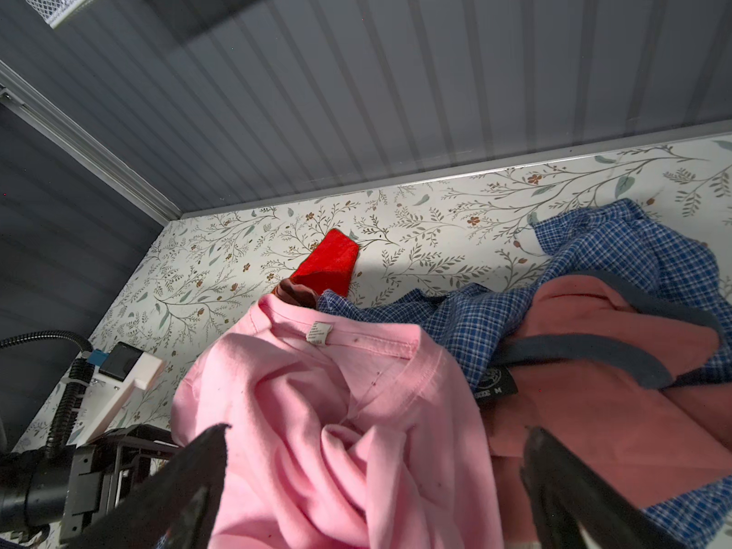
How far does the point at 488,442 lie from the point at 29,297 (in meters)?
0.881

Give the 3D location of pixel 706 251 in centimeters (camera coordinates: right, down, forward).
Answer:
(26.2, -1.6, 22.8)

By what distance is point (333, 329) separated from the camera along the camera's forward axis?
0.798 feet

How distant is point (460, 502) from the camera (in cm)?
18.2

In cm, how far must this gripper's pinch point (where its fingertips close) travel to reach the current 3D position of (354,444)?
7.3

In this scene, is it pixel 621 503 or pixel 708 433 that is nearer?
pixel 621 503

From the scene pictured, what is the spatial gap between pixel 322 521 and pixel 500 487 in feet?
0.405

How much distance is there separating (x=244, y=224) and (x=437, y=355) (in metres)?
0.561

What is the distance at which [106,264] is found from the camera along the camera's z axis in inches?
29.69

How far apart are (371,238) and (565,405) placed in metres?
0.323

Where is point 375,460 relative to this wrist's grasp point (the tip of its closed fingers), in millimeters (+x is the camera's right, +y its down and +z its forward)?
(3, 31, 48)

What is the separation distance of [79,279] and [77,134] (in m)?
0.298

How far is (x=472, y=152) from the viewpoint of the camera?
1.539ft

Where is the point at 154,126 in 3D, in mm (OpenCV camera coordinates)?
(-417, -274, 617)

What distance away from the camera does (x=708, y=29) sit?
0.935ft

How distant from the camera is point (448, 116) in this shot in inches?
17.04

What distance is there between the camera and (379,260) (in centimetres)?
44.0

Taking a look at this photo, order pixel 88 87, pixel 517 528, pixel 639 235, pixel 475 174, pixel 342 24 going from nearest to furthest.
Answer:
pixel 517 528 → pixel 639 235 → pixel 342 24 → pixel 475 174 → pixel 88 87

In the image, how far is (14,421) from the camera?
62.7 cm

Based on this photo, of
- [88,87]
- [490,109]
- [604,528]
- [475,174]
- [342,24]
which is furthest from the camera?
[88,87]

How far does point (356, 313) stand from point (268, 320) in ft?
0.243

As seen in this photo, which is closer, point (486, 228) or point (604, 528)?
point (604, 528)

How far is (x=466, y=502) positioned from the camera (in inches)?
7.15

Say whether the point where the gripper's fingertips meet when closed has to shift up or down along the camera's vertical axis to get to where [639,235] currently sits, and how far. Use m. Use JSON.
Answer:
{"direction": "up", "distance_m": 0.078}

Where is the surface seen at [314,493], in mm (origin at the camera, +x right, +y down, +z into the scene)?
(-25, 102, 157)

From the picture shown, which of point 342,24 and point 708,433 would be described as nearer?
point 708,433

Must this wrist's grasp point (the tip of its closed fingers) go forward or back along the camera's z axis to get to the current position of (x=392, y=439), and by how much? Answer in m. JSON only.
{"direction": "forward", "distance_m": 0.055}
